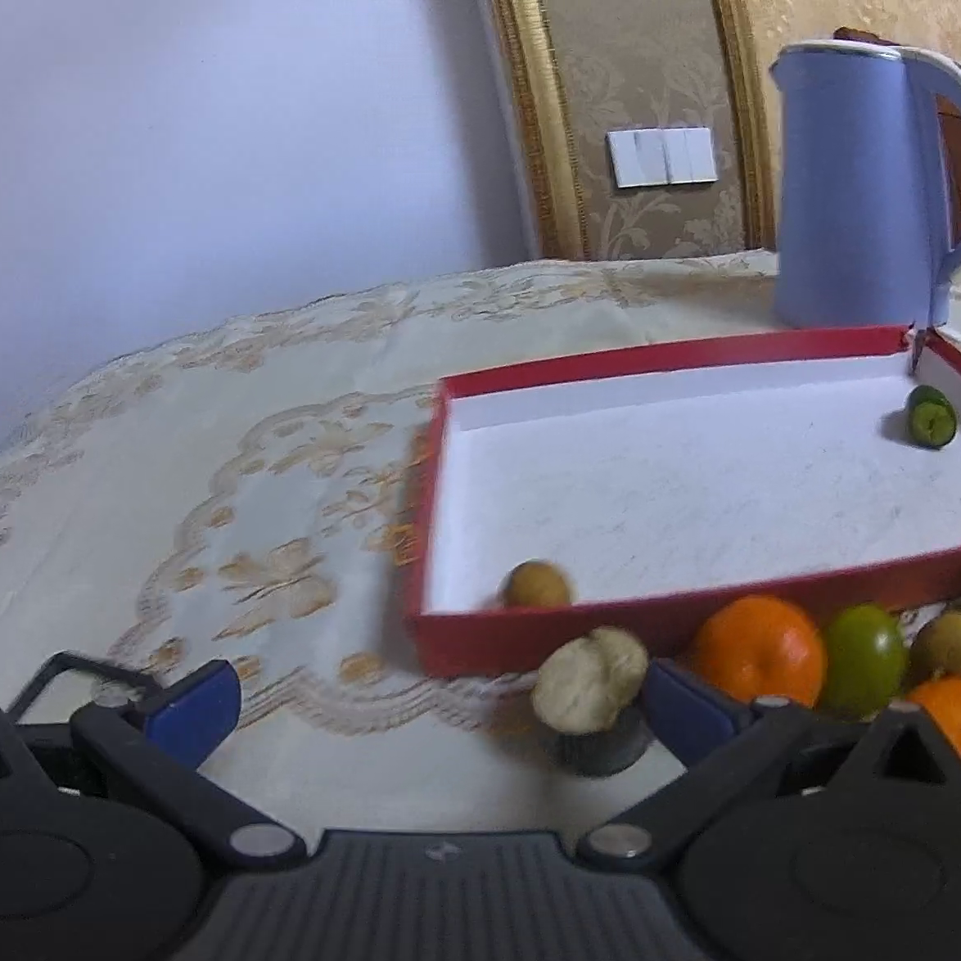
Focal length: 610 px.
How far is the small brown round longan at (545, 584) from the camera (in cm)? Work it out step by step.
Physical span ≈ 2.3 cm
Endpoints: (503, 584), (570, 584)
Span in the image = 570 − 503 = 67 px
Depth = focal length × physical span / span in the image = 610 × 2.3 / 67 = 20.9 cm
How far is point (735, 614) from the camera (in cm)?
16.2
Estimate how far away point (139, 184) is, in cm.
80.7
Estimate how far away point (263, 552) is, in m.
0.30
